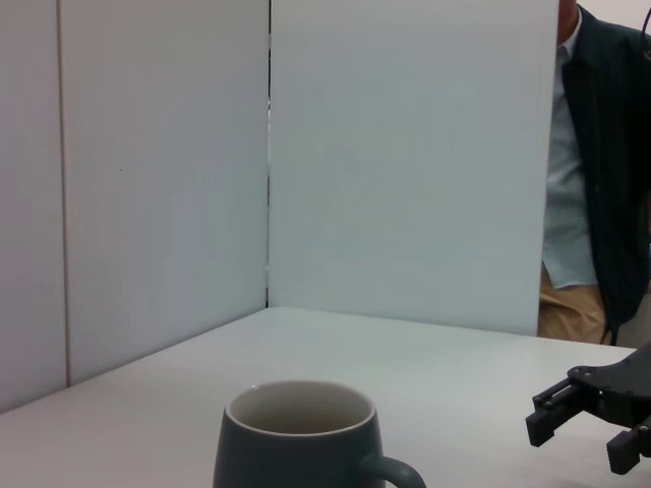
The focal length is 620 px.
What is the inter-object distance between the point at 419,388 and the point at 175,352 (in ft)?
0.937

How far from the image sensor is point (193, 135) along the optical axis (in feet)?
2.491

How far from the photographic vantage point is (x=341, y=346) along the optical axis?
768mm

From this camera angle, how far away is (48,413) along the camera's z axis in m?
0.534

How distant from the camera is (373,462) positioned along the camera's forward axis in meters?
0.304

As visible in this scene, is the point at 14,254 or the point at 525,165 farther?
the point at 525,165

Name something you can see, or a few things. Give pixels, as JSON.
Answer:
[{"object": "dark jacket", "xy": [605, 173]}]

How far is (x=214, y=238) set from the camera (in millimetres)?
815

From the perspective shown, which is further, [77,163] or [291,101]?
[291,101]

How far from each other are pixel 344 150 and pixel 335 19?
190 millimetres

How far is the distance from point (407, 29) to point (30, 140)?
547 mm

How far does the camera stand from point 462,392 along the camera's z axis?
0.614m

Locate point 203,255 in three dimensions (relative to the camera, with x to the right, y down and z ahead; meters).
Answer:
(-0.147, 0.012, 0.796)

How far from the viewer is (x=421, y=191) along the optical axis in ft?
2.897

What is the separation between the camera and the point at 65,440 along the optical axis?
483 mm

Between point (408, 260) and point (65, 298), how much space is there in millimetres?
492

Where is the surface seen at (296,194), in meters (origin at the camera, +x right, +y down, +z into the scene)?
(-0.034, -0.080, 0.955)
